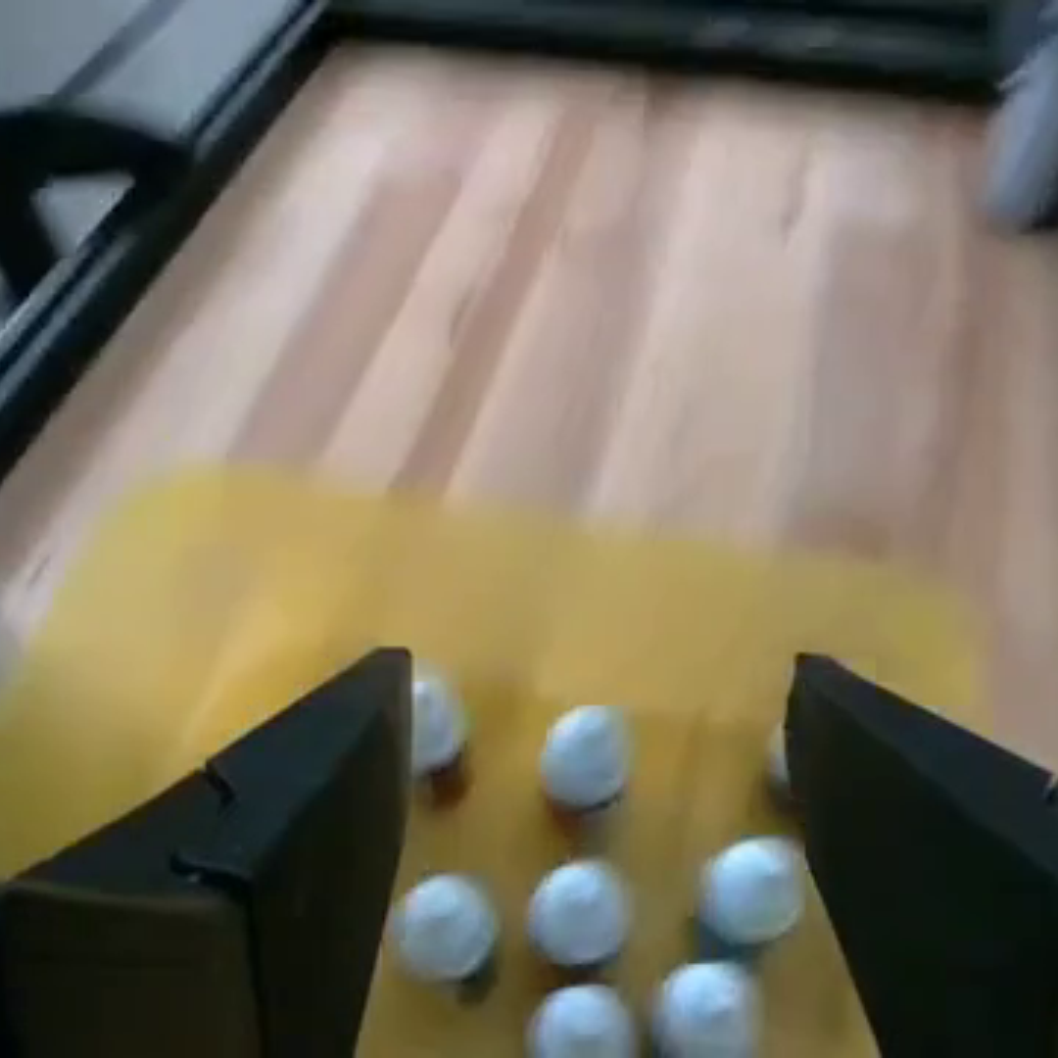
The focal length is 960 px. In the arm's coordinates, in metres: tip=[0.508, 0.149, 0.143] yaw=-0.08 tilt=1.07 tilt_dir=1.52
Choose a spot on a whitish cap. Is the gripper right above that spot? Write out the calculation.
Whitish cap: pixel (577, 906)
Spot straight below the gripper: (617, 971)
Offset right in the picture ≈ -0.008 m
Offset up in the picture ≈ 0.009 m
Picture right, in the arm's axes = (cos(yaw), sin(yaw)) = (cos(-0.08), sin(-0.08)) = (0.997, -0.080)
Picture up, in the arm's axes = (-sin(yaw), cos(yaw)) = (0.080, 0.997)
Move = offset right * picture right + offset up * picture up = -0.008 * (0.997, -0.080) + 0.009 * (0.080, 0.997) = (-0.007, 0.010) m
New position = tip + move = (0.508, 0.149) + (-0.007, 0.010) = (0.501, 0.159) m
Length of the move = sqrt((-0.007)^2 + 0.010^2) = 0.012 m
Lined up (within 0.02 m)? 0.012 < 0.02, so yes
